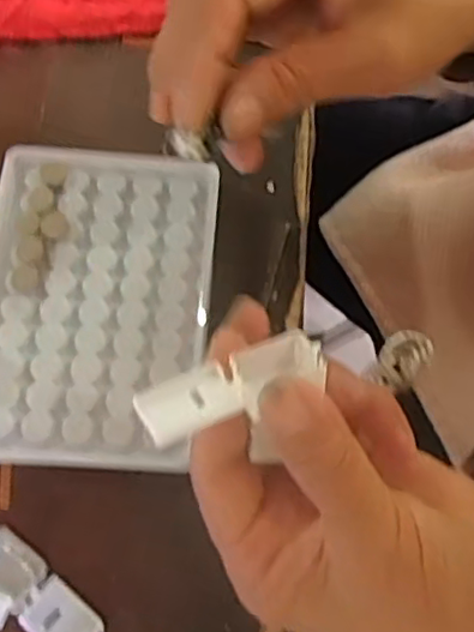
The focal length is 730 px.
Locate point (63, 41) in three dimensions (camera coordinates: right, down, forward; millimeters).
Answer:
(-87, -138, 354)

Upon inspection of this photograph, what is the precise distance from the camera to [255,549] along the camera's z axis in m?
0.238

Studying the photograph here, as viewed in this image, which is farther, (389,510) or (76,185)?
(76,185)

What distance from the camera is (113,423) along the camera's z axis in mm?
303

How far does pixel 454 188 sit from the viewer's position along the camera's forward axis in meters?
0.409

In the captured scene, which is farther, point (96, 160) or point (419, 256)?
point (419, 256)

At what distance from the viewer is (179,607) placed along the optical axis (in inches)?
12.53

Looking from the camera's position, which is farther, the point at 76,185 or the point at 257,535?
the point at 76,185

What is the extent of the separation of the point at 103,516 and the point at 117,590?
0.030m

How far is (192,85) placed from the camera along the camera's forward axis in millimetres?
205

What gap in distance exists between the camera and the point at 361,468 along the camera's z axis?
0.214 meters

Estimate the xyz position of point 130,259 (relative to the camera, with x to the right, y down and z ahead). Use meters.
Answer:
(-0.046, -0.025, 0.317)

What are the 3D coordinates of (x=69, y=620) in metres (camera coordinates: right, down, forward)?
(-0.064, 0.115, 0.306)

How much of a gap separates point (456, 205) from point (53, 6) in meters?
0.242

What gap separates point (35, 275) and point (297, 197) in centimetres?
12.4

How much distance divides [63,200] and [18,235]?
24mm

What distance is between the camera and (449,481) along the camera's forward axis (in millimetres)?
252

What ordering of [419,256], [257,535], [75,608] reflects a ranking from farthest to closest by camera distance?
1. [419,256]
2. [75,608]
3. [257,535]

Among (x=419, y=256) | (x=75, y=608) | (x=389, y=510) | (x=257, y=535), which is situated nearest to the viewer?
(x=389, y=510)

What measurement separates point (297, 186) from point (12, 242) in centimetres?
13.1

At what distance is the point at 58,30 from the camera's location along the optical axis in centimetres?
35.2

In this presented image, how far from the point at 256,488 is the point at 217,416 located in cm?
4.2

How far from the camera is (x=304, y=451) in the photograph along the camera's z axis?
0.694 ft
